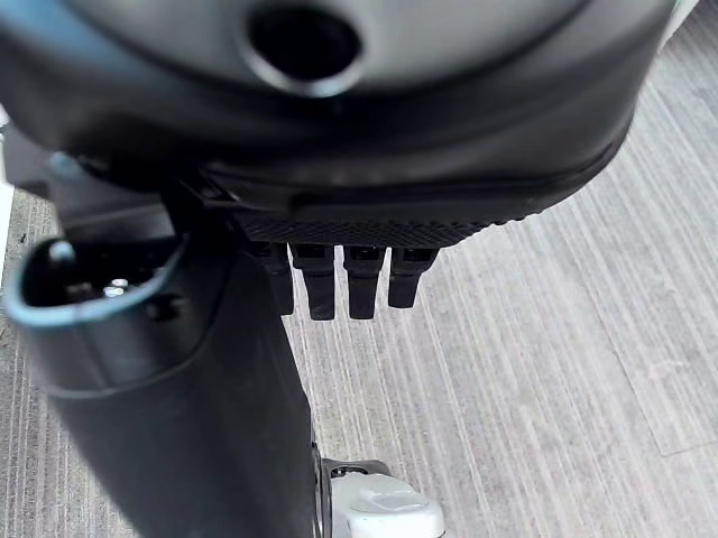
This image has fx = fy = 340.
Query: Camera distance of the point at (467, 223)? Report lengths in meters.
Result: about 0.082 meters
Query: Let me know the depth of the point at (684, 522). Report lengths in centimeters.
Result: about 41.0 centimeters
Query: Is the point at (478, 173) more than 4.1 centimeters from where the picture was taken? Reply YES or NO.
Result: YES
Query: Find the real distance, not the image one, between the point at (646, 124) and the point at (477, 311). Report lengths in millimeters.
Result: about 461 millimeters
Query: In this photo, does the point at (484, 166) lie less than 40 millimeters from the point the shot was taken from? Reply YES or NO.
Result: NO
